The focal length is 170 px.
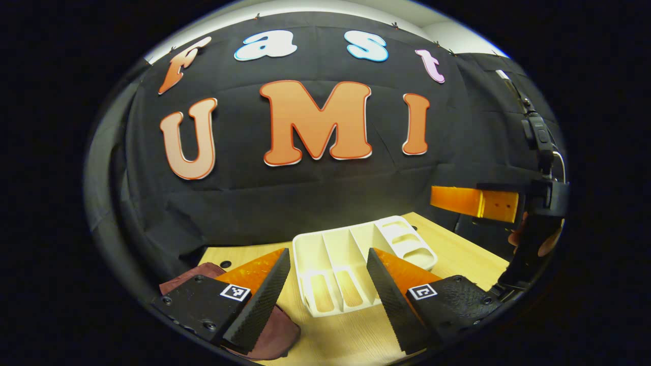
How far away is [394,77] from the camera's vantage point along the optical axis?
1.551 ft

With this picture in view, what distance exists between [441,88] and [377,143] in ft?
2.00

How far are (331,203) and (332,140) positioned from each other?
10.98 inches

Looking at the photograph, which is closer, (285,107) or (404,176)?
(285,107)

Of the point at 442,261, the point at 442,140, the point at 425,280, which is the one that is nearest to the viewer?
the point at 425,280

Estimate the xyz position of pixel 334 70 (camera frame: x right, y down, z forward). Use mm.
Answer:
(37, -458, 427)

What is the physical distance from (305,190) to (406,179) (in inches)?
18.18

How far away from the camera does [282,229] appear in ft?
2.12

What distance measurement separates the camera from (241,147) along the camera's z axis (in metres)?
0.46

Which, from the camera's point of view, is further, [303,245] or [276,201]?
[276,201]

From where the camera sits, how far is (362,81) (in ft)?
1.52

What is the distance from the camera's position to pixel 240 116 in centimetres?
42.1

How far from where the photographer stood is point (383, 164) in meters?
0.62

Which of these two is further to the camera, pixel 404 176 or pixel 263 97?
pixel 404 176

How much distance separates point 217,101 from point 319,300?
77.1 centimetres

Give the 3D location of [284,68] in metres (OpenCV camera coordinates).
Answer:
(-0.129, -0.439, 0.385)

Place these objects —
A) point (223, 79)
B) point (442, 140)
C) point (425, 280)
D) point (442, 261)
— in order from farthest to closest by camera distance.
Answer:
point (442, 140) > point (442, 261) > point (223, 79) > point (425, 280)

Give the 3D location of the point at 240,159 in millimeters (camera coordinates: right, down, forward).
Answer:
(-273, -102, 480)

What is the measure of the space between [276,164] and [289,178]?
0.07m

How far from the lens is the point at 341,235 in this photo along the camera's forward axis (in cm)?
48.9

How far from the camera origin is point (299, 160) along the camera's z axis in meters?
0.53

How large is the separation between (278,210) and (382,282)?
0.55 m

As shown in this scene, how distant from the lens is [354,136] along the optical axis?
21.09 inches
